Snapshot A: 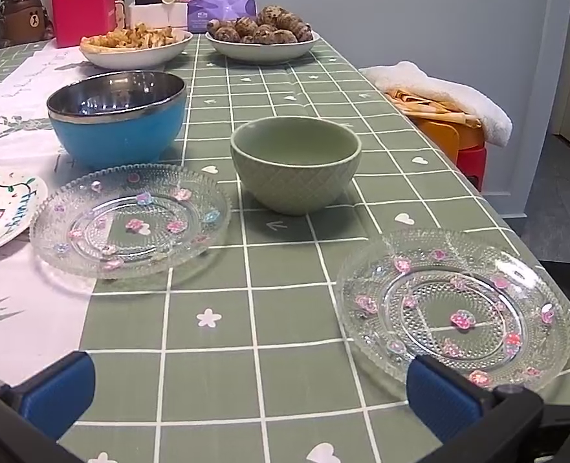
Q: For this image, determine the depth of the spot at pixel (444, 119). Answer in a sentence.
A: I'd say 39.4 in.
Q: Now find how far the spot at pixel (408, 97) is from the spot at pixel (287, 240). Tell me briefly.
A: Approximately 32.6 in.
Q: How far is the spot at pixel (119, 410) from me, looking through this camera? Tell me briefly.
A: Roughly 8.4 in from the viewpoint.
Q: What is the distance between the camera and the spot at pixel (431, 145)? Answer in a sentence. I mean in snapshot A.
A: The depth is 19.3 in.
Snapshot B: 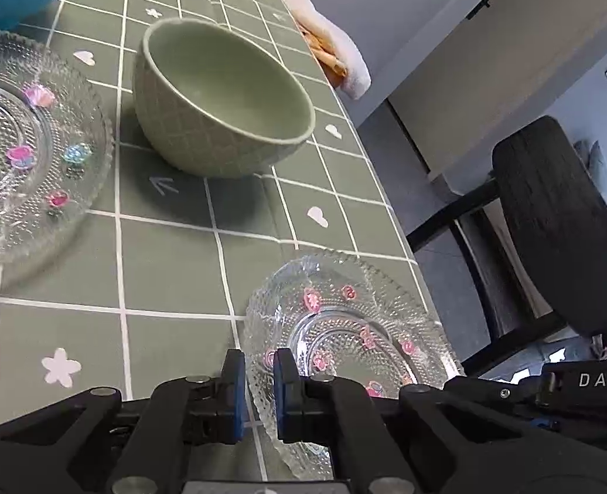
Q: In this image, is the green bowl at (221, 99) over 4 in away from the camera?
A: Yes.
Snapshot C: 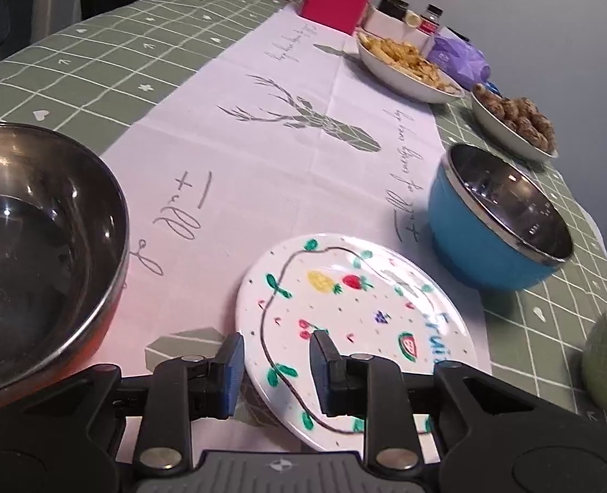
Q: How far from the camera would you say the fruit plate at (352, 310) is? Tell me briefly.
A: Somewhere near 8.8 in.
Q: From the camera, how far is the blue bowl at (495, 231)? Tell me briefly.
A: 9.1 in, roughly.
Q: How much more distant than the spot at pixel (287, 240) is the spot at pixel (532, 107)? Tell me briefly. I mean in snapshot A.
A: Just about 42.1 in.
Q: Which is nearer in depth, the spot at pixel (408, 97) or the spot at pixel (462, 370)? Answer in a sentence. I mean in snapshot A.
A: The spot at pixel (462, 370) is closer to the camera.
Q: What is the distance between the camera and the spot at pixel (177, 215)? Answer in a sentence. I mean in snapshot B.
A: Its depth is about 7.9 in.
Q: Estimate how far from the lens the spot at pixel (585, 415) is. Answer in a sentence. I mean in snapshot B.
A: The depth is 5.8 in.
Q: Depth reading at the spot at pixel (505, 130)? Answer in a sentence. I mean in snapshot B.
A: It's roughly 85.3 in from the lens.
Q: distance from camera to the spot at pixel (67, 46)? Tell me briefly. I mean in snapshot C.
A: Roughly 13.3 in.
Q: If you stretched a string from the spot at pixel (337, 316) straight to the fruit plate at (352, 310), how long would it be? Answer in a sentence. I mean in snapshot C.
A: It's about 0.4 in.
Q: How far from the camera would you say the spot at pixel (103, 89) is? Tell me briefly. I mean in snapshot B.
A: Roughly 8.5 in from the viewpoint.
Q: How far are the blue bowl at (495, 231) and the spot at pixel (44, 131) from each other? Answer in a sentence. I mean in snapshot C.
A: The distance is about 9.8 in.
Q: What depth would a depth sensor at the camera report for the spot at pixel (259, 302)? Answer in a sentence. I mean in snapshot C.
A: The depth is 7.9 in.
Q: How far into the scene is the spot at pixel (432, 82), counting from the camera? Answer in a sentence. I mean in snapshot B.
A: I'd estimate 98.7 in.
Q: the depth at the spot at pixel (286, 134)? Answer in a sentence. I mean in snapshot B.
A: It's about 8.9 in away.
